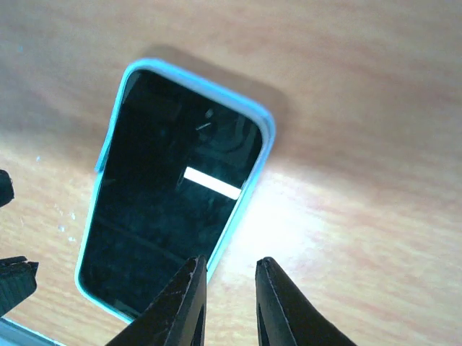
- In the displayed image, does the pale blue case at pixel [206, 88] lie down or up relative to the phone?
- Up.
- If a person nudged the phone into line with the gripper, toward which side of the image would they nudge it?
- Right.
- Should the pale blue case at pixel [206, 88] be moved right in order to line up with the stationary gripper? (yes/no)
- Yes.
